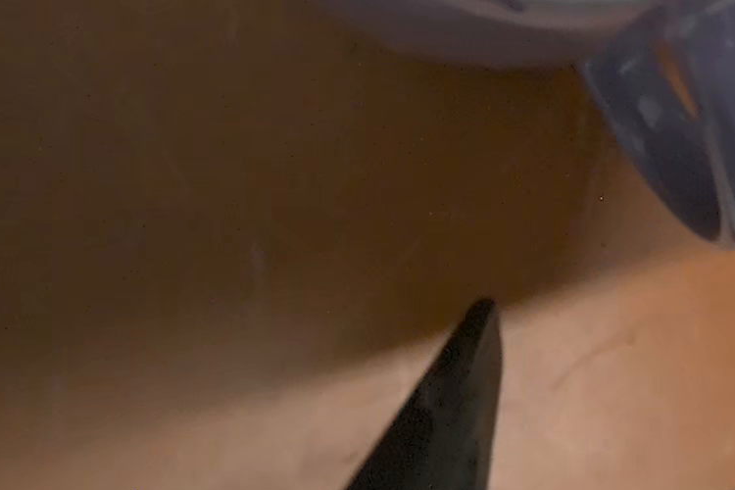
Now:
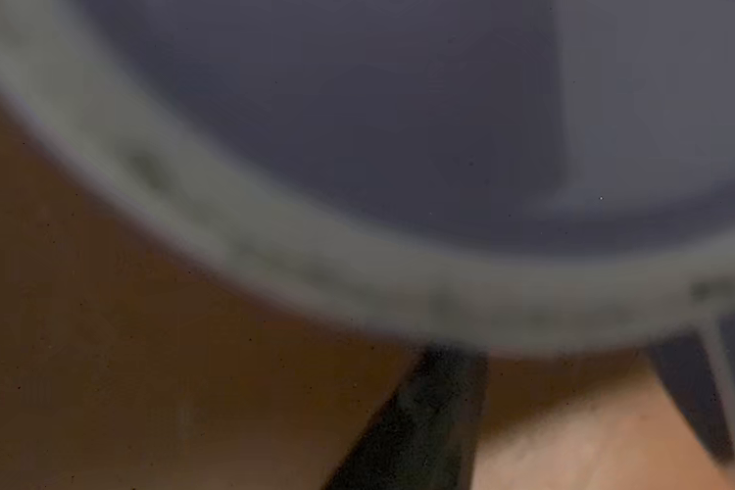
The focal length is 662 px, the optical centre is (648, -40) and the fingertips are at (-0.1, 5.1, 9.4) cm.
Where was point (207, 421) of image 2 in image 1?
[276, 269]
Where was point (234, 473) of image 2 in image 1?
[286, 315]
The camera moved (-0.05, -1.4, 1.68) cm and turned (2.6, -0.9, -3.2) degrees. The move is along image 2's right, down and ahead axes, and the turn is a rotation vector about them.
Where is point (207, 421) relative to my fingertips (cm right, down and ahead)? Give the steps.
Match in image 1: (276, 269)
Lens distortion: small
Without the rotation = (276, 269) rotated by (-2.6, 0.9, 3.2) degrees = (264, 282)
Shift in y = 282 - 421 = -139 px
Pixels from centre = 282 - (-40) = 322 px
Depth = (focal length · move down - pixels from centre · move ahead) / shift = (662 · (-1.4) - 322 · 1.68) / (-139) = (-926.8 - 540.96) / (-139) = -1467.76 / (-139) = 10.6 cm
Right of the camera ≈ -7.1 cm
Down from the camera ≈ 6.9 cm
From the fingertips = (right, down, depth) - fingertips = (-7.1, 6.9, 10.6) - (-0.1, 5.1, 9.4) = (-7.0, 1.8, 1.2) cm
Between the fingers? no
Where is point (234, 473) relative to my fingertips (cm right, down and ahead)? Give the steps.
Match in image 1: (286, 315)
Lens distortion: small
Without the rotation = (286, 315) rotated by (-2.6, 0.9, 3.2) degrees = (270, 330)
Shift in y = 330 - 473 = -143 px
Pixels from centre = 330 - (-40) = 370 px
Depth = (focal length · move down - pixels from centre · move ahead) / shift = (662 · (-1.4) - 370 · 1.68) / (-143) = (-926.8 - 621.6) / (-143) = -1548.4 / (-143) = 10.8 cm
Right of the camera ≈ -6.8 cm
Down from the camera ≈ 7.9 cm
From the fingertips = (right, down, depth) - fingertips = (-6.8, 7.9, 10.8) - (-0.1, 5.1, 9.4) = (-6.7, 2.8, 1.4) cm
Between the fingers? no
